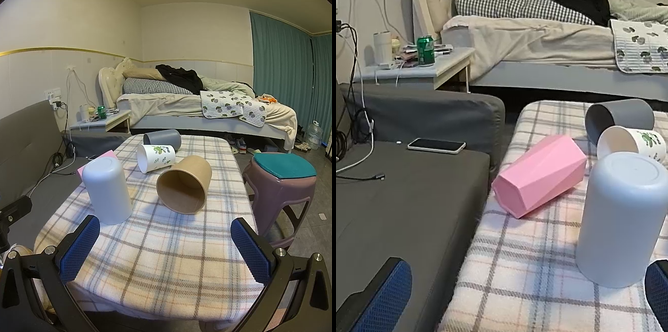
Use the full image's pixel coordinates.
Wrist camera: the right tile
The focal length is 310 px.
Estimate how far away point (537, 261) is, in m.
0.28
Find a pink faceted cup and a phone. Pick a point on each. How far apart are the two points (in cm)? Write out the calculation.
Pink faceted cup: pixel (539, 177), depth ~ 31.5 cm
Phone: pixel (436, 145), depth ~ 86.9 cm
Difference across the image ~ 29.0 cm
Depth difference = 86.9 - 31.5 = 55.4 cm
Total distance = sqrt(difference across the image**2 + depth difference**2) = sqrt(29.0**2 + 55.4**2) = 62.5 cm
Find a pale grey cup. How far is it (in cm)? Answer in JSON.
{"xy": [622, 217], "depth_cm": 21.6}
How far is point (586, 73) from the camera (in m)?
1.45
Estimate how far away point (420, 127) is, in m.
0.89
